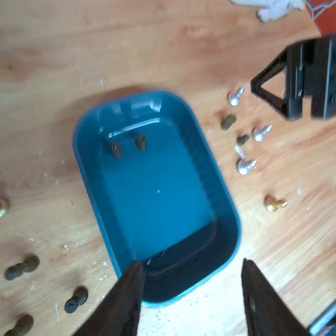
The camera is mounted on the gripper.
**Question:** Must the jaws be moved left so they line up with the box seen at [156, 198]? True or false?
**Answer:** true

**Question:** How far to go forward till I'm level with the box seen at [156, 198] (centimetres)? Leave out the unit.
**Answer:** 17.8

